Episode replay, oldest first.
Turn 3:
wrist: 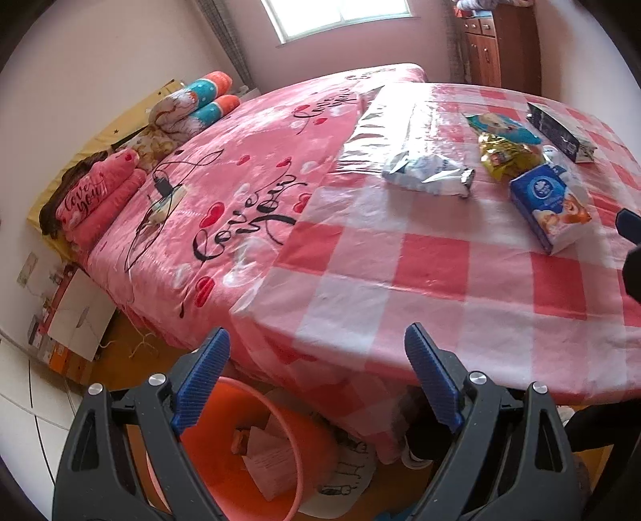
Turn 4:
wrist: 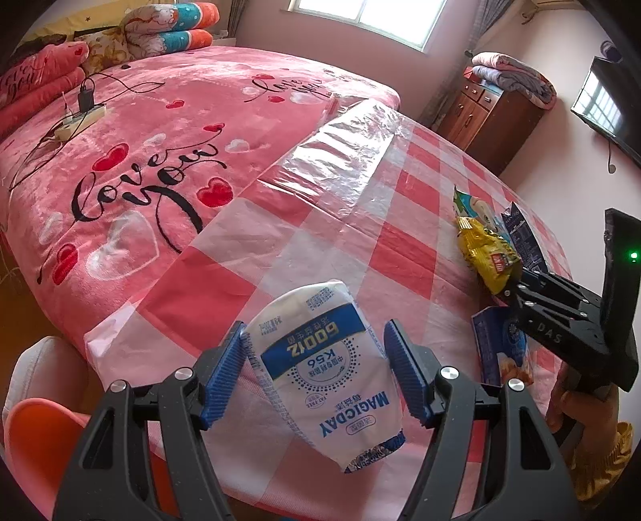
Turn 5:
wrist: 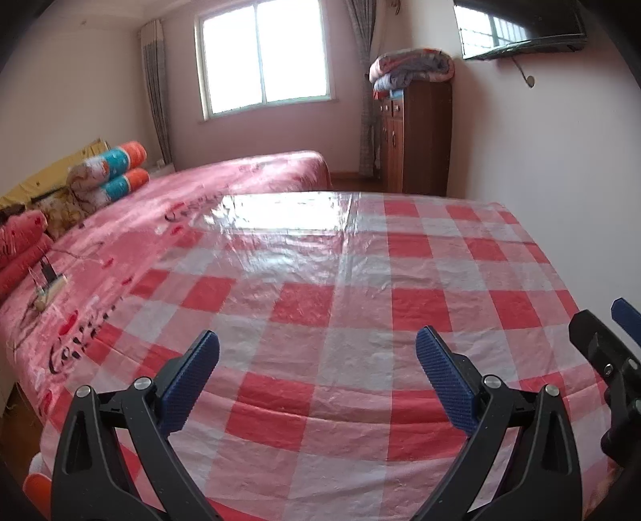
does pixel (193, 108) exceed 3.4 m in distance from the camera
no
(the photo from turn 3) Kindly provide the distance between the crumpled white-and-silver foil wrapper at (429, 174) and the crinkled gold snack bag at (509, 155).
0.090 m
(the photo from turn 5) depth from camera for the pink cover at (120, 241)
0.678 m
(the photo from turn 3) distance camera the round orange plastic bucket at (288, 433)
0.183 m
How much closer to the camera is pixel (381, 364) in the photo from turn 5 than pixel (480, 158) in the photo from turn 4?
1.016 m
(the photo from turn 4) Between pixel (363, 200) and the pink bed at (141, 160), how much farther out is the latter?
0.103 m
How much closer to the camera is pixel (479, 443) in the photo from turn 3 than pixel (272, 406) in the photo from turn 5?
0.113 m
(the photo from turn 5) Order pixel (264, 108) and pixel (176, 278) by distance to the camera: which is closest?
pixel (176, 278)
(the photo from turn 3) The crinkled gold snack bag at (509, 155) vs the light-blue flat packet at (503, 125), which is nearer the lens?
the crinkled gold snack bag
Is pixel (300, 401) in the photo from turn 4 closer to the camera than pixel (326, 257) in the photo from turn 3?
yes
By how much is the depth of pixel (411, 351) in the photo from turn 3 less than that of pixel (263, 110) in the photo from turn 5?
2.042 m
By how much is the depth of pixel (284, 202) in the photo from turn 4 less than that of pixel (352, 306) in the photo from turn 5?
0.042 m
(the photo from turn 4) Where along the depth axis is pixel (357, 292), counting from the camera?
0.159 m
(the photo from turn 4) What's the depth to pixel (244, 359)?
0.105 m
